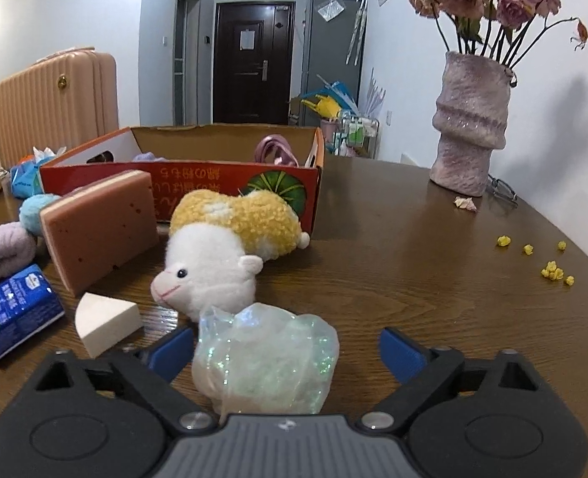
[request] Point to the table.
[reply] (433,289)
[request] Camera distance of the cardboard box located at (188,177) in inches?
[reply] 10.8
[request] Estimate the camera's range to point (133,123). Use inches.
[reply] 97.4
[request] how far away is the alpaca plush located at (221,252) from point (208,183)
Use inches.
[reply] 4.4
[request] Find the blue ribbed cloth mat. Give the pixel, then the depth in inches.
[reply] No blue ribbed cloth mat visible
